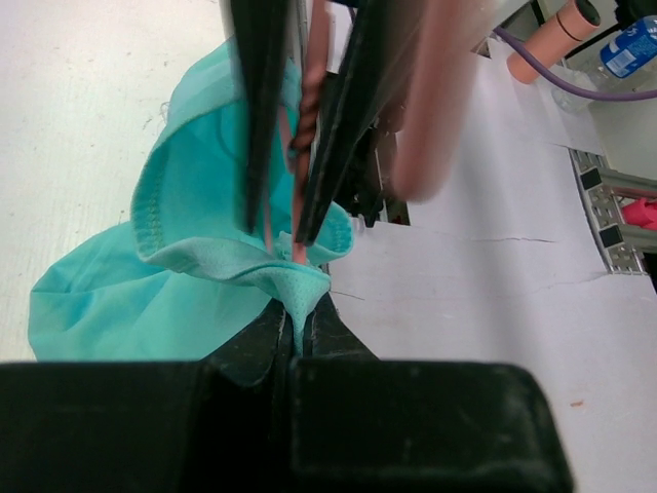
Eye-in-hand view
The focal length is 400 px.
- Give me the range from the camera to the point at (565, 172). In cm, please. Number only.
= 69.1
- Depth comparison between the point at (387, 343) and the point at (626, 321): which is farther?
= point at (626, 321)
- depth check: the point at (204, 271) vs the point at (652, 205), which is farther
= point at (652, 205)
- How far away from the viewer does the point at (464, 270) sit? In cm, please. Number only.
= 51.9
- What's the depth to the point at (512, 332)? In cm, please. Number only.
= 51.4
